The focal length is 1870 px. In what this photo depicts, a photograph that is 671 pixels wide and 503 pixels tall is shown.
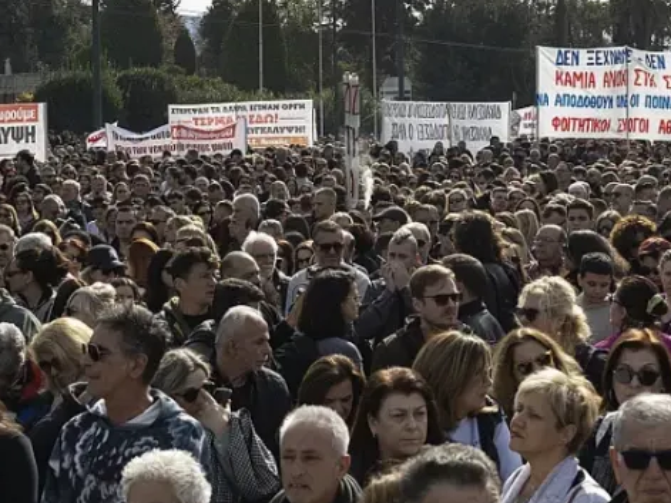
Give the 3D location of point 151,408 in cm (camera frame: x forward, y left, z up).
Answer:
(655, 64, -55)

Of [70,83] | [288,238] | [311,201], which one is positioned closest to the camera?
[288,238]

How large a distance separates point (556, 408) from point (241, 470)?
152 centimetres

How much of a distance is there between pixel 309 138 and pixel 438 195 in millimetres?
15535

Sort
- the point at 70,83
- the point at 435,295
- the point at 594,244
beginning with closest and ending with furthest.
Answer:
the point at 435,295
the point at 594,244
the point at 70,83

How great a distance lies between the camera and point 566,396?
228 inches

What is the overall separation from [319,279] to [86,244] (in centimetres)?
537

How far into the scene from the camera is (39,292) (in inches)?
431

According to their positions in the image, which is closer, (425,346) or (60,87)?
(425,346)

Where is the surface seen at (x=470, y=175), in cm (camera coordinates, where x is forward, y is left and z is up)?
(2451, -178, 99)

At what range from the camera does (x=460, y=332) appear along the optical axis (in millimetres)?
7241

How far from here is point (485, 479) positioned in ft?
14.2

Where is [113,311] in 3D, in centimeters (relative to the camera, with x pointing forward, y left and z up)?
(667, 79, -21)

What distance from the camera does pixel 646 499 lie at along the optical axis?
4819 mm

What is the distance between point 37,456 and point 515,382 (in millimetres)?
1887

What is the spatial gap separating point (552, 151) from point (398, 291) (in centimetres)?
2505

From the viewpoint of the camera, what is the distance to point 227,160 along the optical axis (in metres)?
27.7

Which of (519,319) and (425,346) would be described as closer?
(425,346)

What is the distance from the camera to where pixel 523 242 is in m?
13.3

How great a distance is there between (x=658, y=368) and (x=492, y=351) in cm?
132

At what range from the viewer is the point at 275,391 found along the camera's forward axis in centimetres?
761

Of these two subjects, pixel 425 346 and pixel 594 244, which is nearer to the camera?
pixel 425 346

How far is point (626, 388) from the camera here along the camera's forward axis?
274 inches
